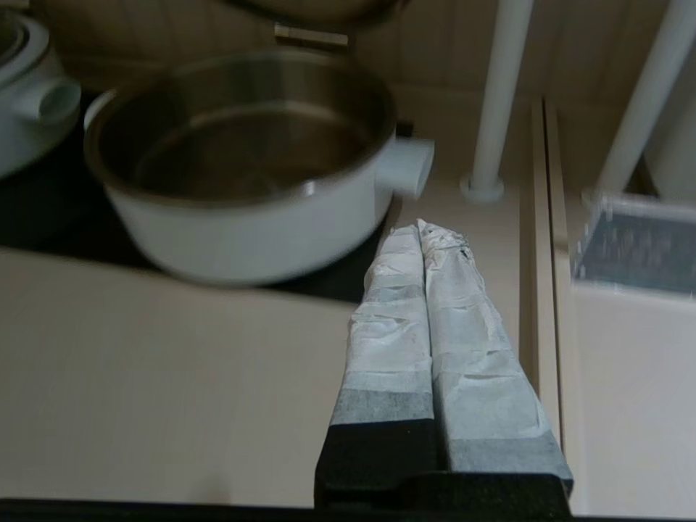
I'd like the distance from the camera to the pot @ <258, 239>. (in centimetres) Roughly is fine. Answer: Estimated at 45 cm.
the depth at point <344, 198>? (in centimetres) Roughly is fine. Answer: About 45 cm from the camera.
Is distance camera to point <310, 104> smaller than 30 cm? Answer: No
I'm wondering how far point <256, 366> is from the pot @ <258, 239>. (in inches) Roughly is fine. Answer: Roughly 5 in.
